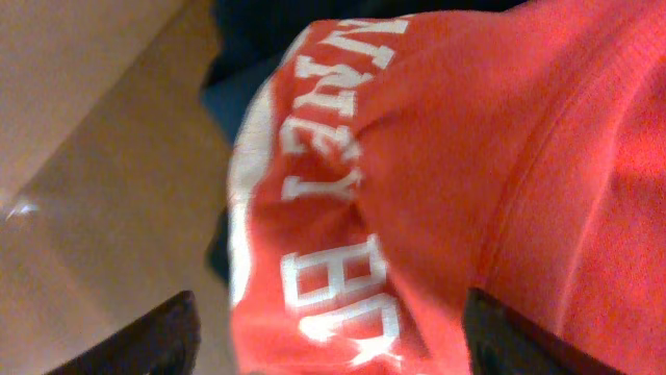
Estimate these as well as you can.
What depth does the camera see pixel (111, 293) at, in inches?

Roughly 11 in

Find the depth of pixel (380, 136). (Unit: inches)

Roughly 5 in

Roughly how far is pixel (380, 136) from pixel (222, 324) in the actual scene, in inches?

Roughly 7 in

Along the viewing direction, how far away is pixel (222, 324), in inches?

Roughly 9 in

From the camera, how far is pixel (54, 335), in inches?

Roughly 11 in

What's the z-distance of pixel (221, 190) from the camera, in inches?

Roughly 10 in

